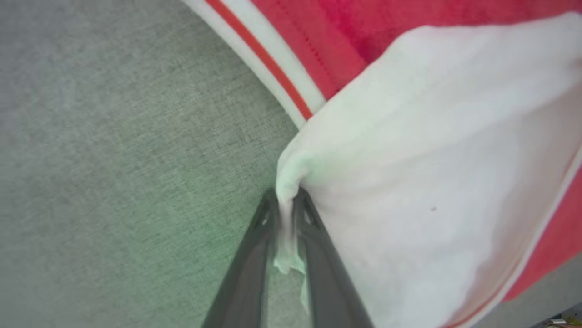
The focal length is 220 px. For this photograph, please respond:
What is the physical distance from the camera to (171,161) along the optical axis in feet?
0.320

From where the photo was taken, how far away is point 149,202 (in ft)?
0.331

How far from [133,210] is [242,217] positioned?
0.164 ft

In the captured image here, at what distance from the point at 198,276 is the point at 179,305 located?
0.068 feet

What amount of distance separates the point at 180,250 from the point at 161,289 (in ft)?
0.081

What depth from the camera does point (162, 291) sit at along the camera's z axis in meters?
0.109

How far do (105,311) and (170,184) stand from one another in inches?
3.18

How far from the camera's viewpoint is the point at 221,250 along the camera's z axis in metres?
0.105

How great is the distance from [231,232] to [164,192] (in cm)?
3.5

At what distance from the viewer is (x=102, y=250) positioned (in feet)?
0.342

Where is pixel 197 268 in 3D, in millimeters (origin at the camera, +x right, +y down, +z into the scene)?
(-45, 53, 107)

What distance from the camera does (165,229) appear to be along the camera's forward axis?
10.4cm

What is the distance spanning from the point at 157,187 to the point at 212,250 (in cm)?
3.9

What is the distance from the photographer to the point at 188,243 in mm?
105

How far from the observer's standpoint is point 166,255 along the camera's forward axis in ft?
0.348

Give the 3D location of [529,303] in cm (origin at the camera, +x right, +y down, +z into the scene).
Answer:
(15.7, 9.5, 13.5)

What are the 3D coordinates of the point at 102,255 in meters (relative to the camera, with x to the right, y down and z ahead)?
(-0.091, 0.047, 0.105)

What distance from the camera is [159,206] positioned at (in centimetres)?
10.1
